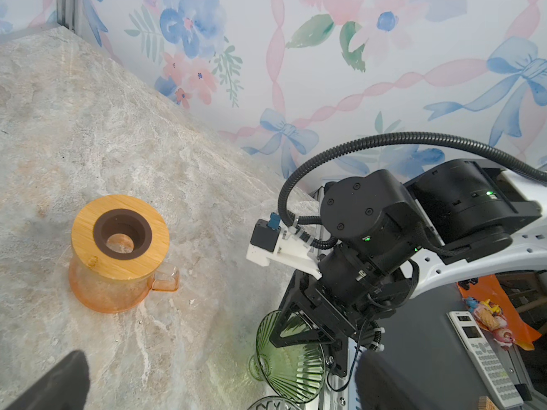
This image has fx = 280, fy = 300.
What's the depth to the wooden collar at [118, 259]?
Answer: 0.26 m
Where along the depth axis is the spot at pixel [105, 329], counting from the camera?
Answer: 0.31 m
the spot at pixel [101, 30] further than 1.1 m from cam
Answer: no
What's the depth to the spot at pixel [180, 249]?
Answer: 0.42 m
Distance of the spot at pixel [515, 92] from the lens?
Answer: 0.56 m
how far is the wooden collar at [118, 259] from the spot at pixel [89, 408] in real life
Answer: 0.15 m
